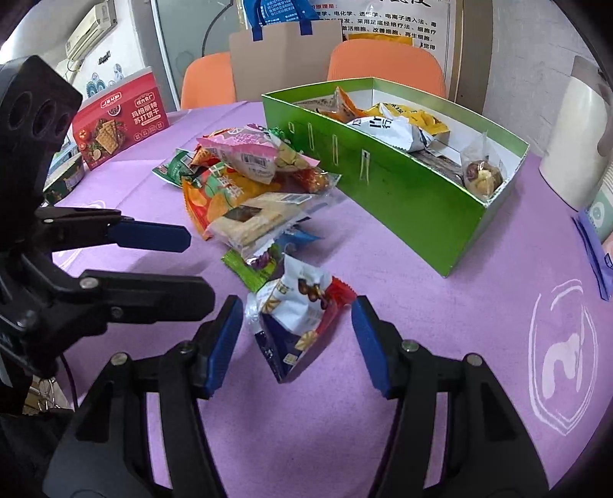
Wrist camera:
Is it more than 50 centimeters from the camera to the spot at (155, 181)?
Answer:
No
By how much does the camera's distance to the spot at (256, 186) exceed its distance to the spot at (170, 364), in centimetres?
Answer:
14.0 centimeters
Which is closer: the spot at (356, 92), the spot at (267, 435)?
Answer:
The spot at (267, 435)
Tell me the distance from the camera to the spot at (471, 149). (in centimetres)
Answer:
14.4 centimeters
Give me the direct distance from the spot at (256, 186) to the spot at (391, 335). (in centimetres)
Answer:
16.5 centimeters
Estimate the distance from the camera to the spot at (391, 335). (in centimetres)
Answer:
8.2 centimeters
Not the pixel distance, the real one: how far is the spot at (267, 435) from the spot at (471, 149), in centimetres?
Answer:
24.4 centimeters
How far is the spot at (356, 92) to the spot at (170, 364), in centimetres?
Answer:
40.4 centimeters
